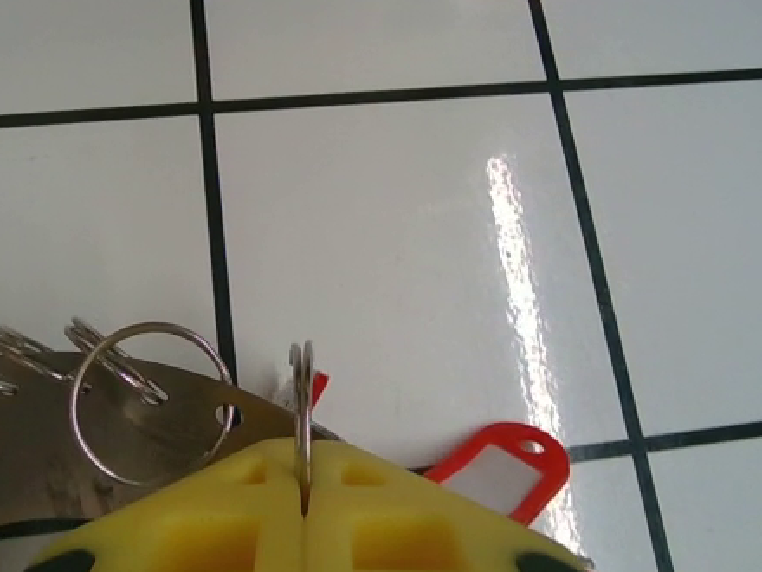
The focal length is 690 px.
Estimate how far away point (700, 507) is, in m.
0.168
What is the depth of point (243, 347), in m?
0.168
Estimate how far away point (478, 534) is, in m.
0.067
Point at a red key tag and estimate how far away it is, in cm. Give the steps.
Pixel: (510, 467)
Edges: (463, 443), (557, 491)
Apparent size = sqrt((557 - 463)^2 + (491 - 443)^2) = 106 px
Real size ≈ 2.5 cm
Distance from the camera = focal length * real size / apparent size = 690 * 2.5 / 106 = 16.3 cm
